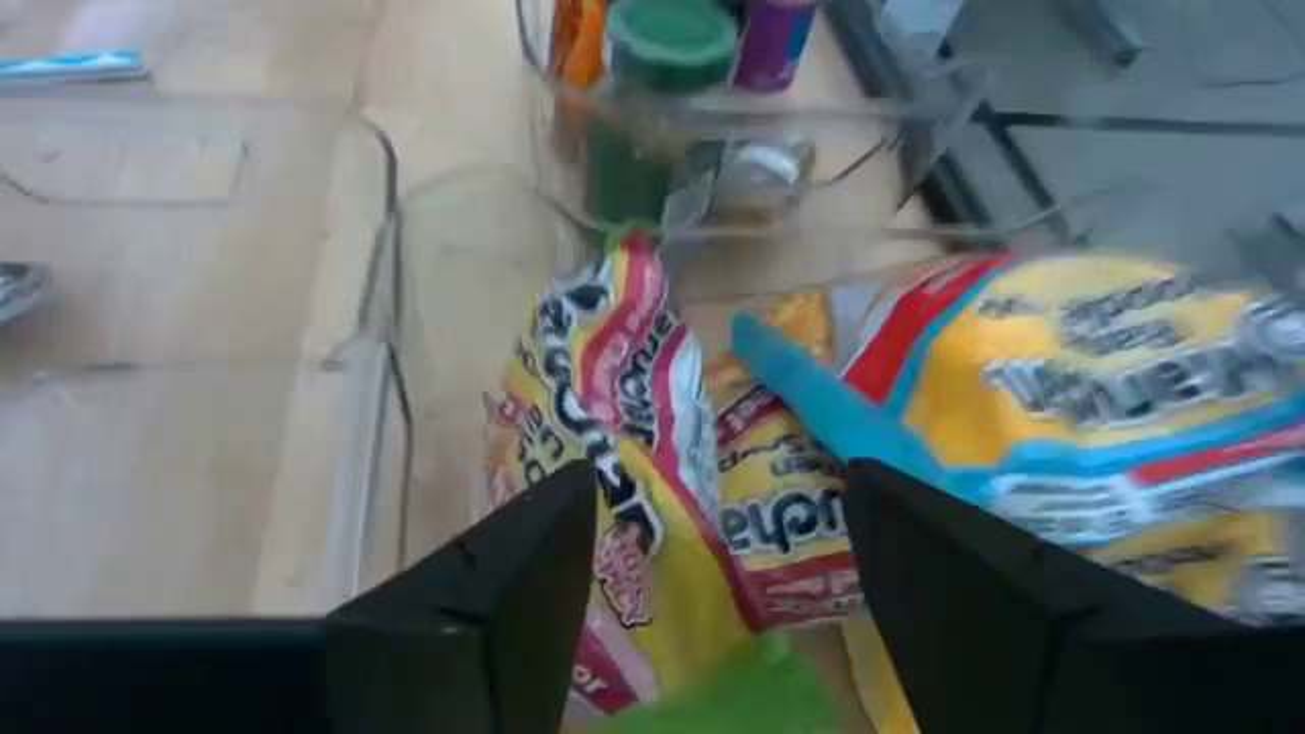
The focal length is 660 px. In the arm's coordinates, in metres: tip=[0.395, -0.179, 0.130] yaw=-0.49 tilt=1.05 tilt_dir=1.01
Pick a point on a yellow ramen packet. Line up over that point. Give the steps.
Yellow ramen packet: at (620, 441)
Where the gripper would land: (697, 535)
Offset right in the picture ≈ -0.014 m
Offset up in the picture ≈ 0.018 m
Picture right, in the arm's axes = (cos(yaw), sin(yaw)) = (cos(-0.49), sin(-0.49)) = (0.882, -0.471)
Picture up, in the arm's axes = (-sin(yaw), cos(yaw)) = (0.471, 0.882)
Move = offset right · picture right + offset up · picture up = -0.014 · (0.882, -0.471) + 0.018 · (0.471, 0.882) = (-0.004, 0.022) m
Goal = tip + move = (0.395, -0.179) + (-0.004, 0.022) = (0.391, -0.157) m
Distance to move = √((-0.004)² + 0.022²) = 0.022 m
Lined up before moving (within 0.02 m)? 0.022 ≥ 0.02, so no
